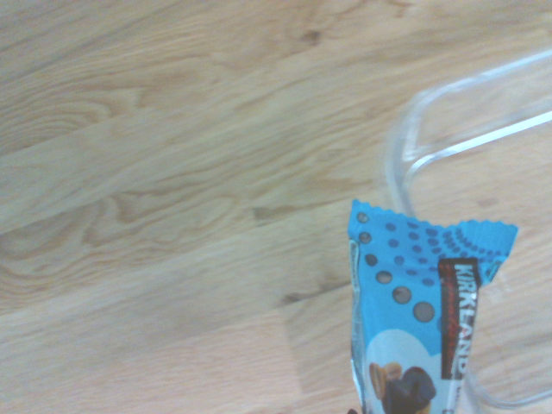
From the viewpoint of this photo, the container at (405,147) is 321 mm away.
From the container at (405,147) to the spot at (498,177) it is 56 mm.
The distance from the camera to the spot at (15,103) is 346 mm.
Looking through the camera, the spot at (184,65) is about 337 mm away.
